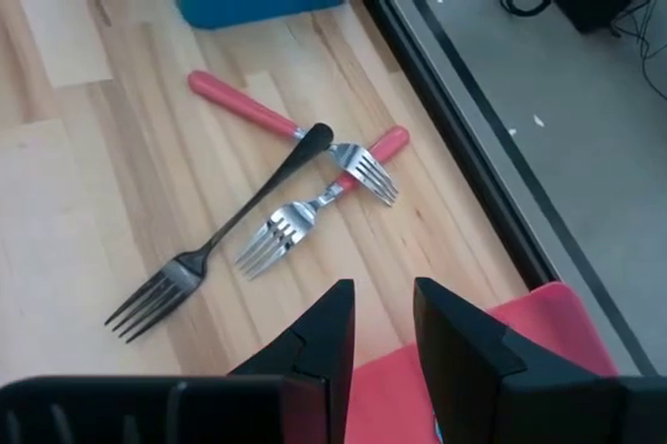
7 centimetres forward along the gripper axis — would that still leave it short of the dark fork at <168, 289>? Write 1 for yes and 0 for no.
Answer:
1
Project the fingertip-to-red-handled fork at <355, 159> vector onto the approach axis: how long is it? Reply in plain English.
Answer:
About 22.2 centimetres along the axis.
From the jaws, how far left or right is the red-handled fork at <355, 159>? Reply in plain English.
Answer:
Just about 0.7 centimetres left.
Relative to the gripper, how far over to the left or right is the dark fork at <168, 289>? Reply in plain English.
Answer:
From here, 12.9 centimetres left.
